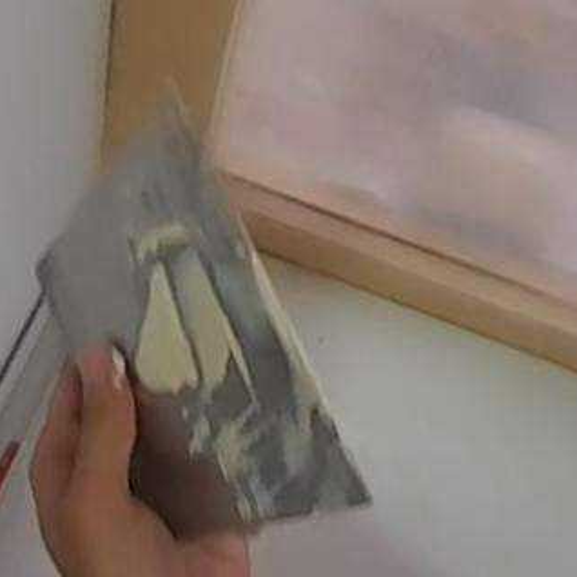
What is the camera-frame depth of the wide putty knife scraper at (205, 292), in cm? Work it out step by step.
Opposite edges: (164, 99), (350, 508)
Real size parallel to the image plane: about 14.8 cm
Size in pixels = sqrt((350 - 164)^2 + (508 - 99)^2) = 449 px
Focal length: about 1030 px
Depth = focal length * real size / size in pixels = 1030 * 14.8 / 449 = 34.0 cm
